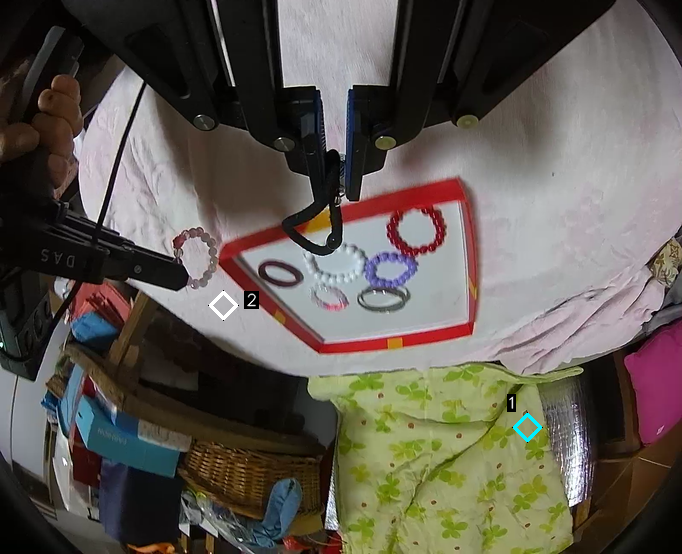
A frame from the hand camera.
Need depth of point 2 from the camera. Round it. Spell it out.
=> Sixteen inches.
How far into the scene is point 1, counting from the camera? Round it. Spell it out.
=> Twenty-one inches.
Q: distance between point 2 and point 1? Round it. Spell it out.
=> Thirty-six inches.
